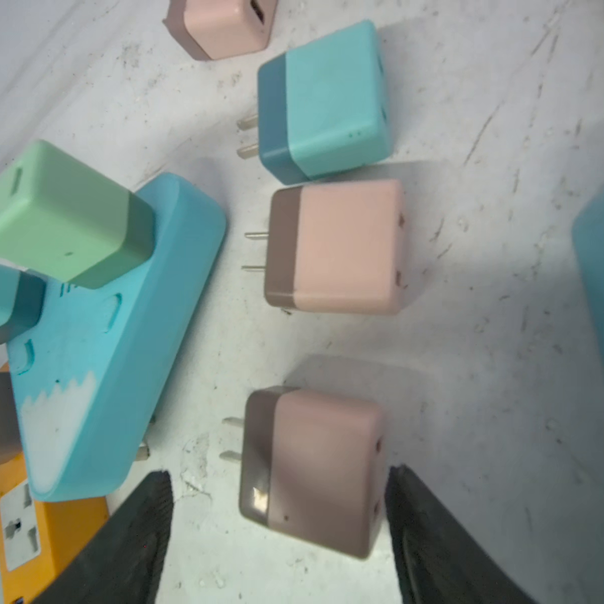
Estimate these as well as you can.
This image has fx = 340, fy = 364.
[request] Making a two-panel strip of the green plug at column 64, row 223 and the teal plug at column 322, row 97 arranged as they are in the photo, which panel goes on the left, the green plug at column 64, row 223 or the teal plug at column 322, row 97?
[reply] the green plug
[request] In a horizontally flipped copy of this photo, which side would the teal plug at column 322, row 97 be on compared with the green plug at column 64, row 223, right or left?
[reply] left
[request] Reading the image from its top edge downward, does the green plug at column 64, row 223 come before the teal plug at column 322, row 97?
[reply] no
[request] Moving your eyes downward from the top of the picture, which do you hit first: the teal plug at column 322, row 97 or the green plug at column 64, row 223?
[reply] the teal plug
